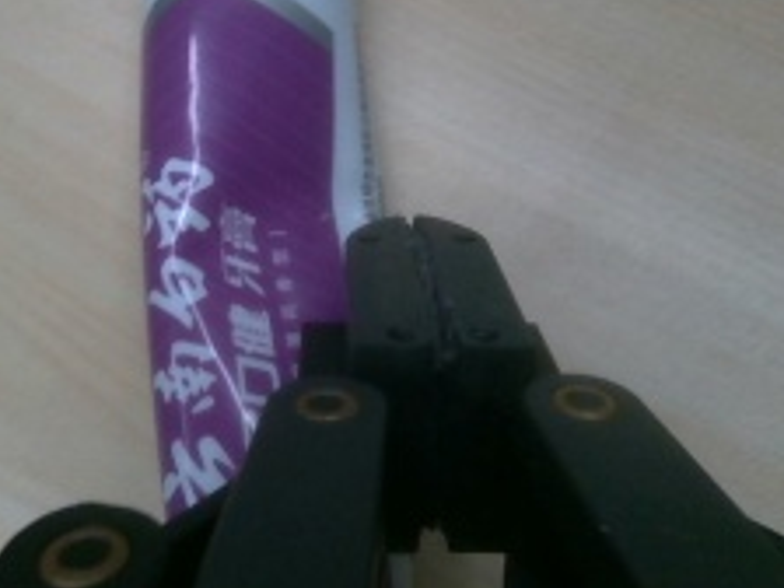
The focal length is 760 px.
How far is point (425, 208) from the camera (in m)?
0.133
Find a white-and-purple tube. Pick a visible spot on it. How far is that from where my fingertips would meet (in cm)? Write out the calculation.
Where the fingertips would meet: at (398, 271), depth ~ 11.2 cm
White-and-purple tube: at (260, 183), depth ~ 11.2 cm
Forward = object depth - fingertip depth = 11.2 - 11.2 = 0.0 cm
Right of the fingertips ~ -2.0 cm
Down from the fingertips ~ -1.3 cm
Distance = sqrt(forward**2 + right**2 + down**2) = sqrt(0.0**2 + (-2.0)**2 + (-1.3)**2) = 2.4 cm
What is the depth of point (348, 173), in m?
0.109
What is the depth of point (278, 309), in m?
0.096
